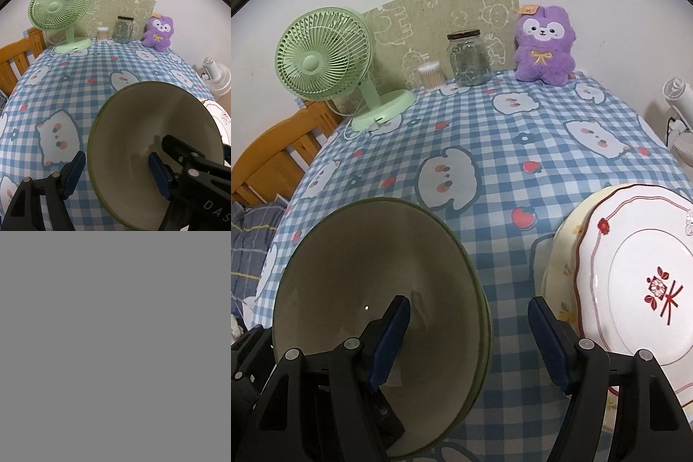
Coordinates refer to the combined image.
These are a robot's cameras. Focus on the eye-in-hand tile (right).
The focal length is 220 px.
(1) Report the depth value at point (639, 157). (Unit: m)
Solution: Roughly 0.219 meters.
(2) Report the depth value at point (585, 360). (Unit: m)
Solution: Roughly 0.060 meters.
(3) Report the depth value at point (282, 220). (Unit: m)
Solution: Roughly 0.321 meters.
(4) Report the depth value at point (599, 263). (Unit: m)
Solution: Roughly 0.123 meters.
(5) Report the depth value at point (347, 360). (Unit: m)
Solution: Roughly 0.061 meters.
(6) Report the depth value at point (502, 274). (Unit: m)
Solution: Roughly 0.181 meters.
